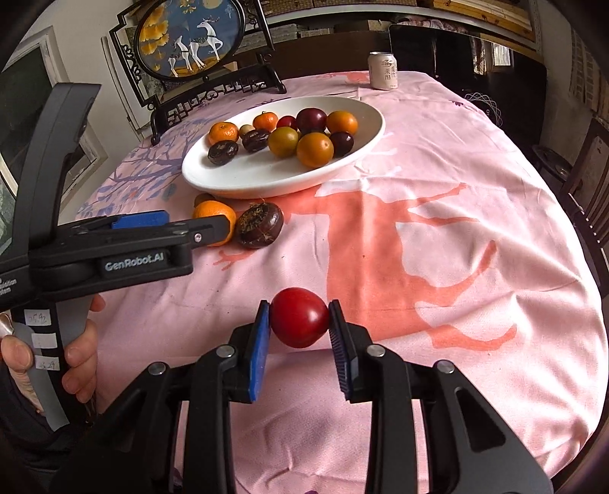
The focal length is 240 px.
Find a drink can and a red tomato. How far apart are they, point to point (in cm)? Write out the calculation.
Drink can: pixel (381, 64), depth: about 36.0 cm
Red tomato: pixel (299, 318), depth: about 10.7 cm
Offset across the image: about 45.6 cm
Depth offset = 36.0 - 10.7 = 25.3 cm
Total distance = sqrt(offset across the image^2 + depth offset^2) = sqrt(45.6^2 + 25.3^2) = 52.1 cm
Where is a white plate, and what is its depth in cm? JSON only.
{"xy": [257, 175], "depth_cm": 24.7}
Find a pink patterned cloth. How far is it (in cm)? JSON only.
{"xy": [442, 244], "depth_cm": 14.9}
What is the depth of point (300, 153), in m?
0.223
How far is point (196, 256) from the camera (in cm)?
19.8
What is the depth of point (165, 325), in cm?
15.7
